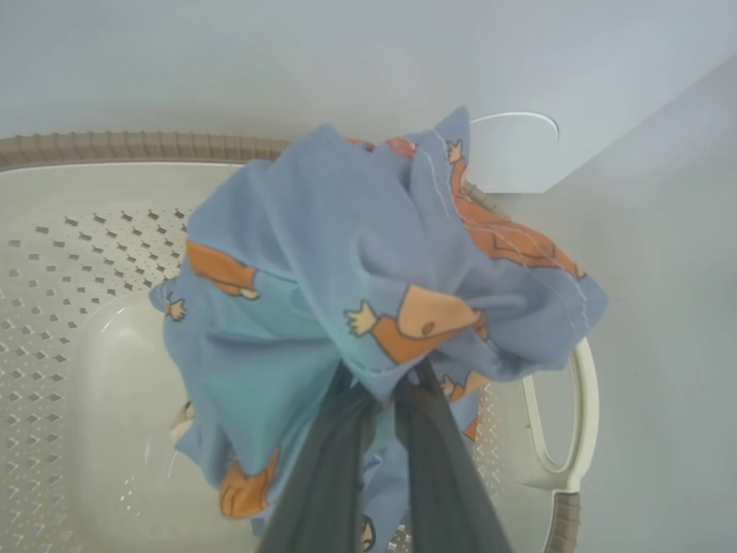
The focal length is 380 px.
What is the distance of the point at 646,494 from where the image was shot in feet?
1.110

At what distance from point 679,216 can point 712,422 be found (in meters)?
0.248

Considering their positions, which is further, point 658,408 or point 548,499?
point 658,408

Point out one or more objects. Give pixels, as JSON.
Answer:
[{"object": "round service cap", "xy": [510, 150]}, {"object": "clothes", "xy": [335, 253]}]

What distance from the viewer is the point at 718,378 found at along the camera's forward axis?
39.0 centimetres

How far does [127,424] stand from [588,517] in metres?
0.379

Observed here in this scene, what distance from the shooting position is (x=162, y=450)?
0.273 meters

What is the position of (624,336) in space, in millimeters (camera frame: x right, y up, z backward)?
(271, -64, -384)

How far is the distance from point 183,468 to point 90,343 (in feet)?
0.354

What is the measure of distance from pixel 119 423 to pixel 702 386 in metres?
0.543

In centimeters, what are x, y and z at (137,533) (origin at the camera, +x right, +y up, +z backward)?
(-15.0, -16.7, -25.2)

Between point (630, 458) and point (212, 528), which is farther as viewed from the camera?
point (630, 458)

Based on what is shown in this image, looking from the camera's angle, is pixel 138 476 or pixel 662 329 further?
pixel 662 329

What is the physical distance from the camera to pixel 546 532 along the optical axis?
0.199m

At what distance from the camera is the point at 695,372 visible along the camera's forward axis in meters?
0.388

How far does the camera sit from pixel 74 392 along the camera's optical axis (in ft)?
0.747

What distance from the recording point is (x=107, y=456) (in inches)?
9.77

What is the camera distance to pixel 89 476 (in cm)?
23.3
